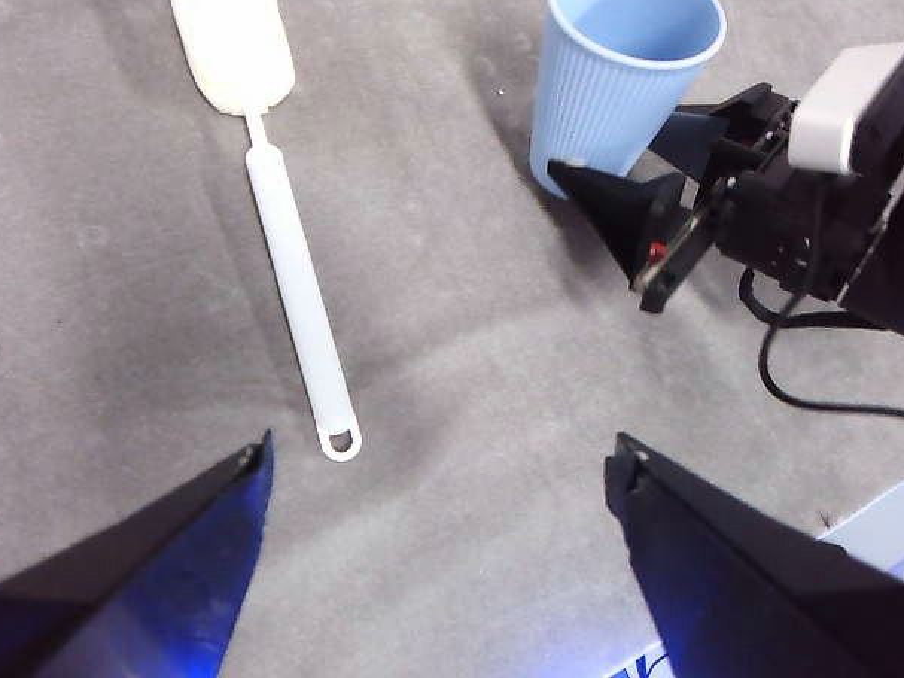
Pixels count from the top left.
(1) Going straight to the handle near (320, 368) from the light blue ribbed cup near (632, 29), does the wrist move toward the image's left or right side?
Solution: left
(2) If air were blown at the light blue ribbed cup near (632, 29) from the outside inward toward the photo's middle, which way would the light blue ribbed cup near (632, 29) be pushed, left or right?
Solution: left
